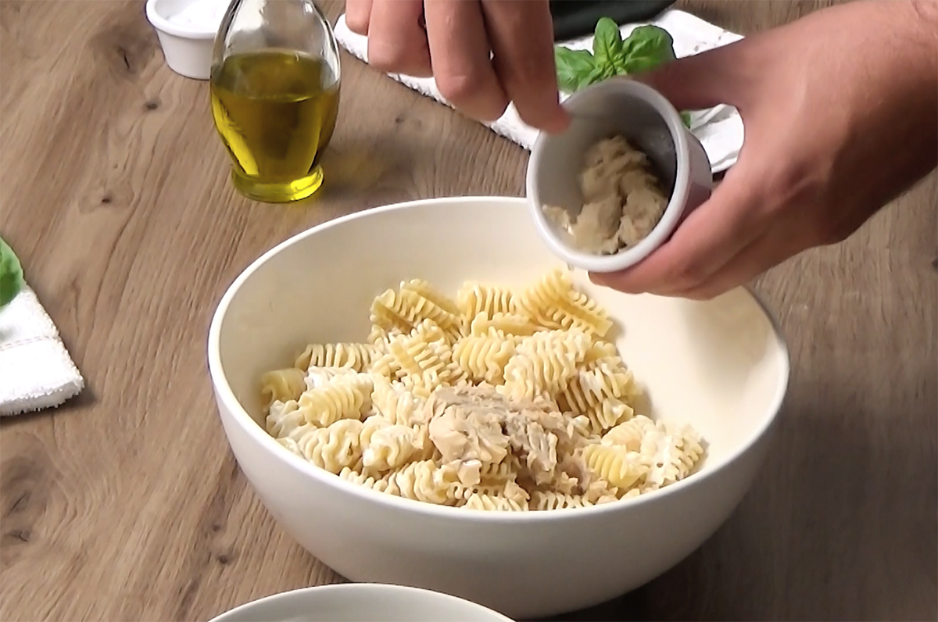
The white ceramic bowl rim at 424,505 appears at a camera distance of 60.8 centimeters.
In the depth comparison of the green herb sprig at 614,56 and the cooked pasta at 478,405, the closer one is the cooked pasta.
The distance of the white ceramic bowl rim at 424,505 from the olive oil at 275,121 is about 33.3 centimeters.
